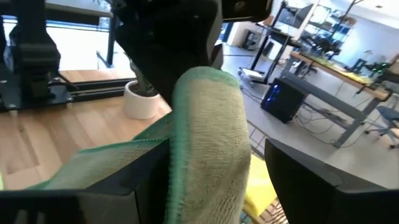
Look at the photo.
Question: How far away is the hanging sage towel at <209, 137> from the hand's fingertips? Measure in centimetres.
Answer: 2.3 cm

